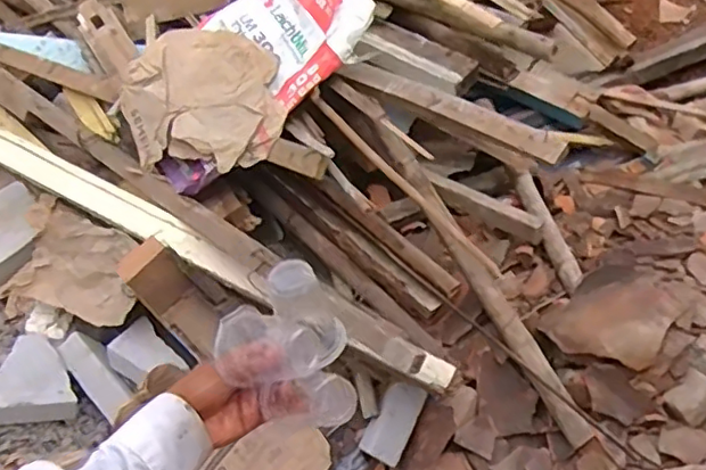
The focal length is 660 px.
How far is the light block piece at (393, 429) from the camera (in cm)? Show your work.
Endpoints: (415, 385), (374, 459)
Physical size ≈ 18.9 cm
Size in pixels = √((415 - 374)² + (459 - 385)²) = 85 px
Depth = focal length · physical size / size in pixels = 660 · 18.9 / 85 = 146.8 cm
